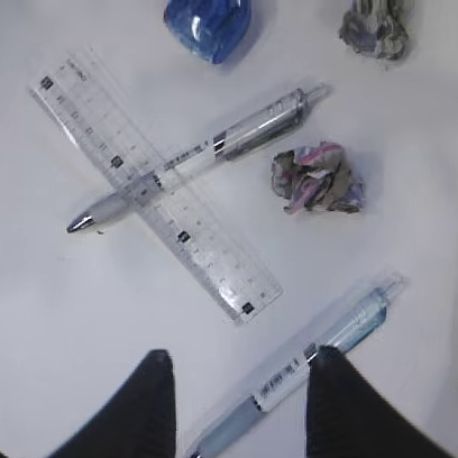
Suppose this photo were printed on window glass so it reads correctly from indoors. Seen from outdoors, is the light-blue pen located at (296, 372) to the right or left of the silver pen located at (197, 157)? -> Left
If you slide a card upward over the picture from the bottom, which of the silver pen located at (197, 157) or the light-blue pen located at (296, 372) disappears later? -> The silver pen
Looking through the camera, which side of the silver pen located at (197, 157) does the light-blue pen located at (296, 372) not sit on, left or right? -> Left
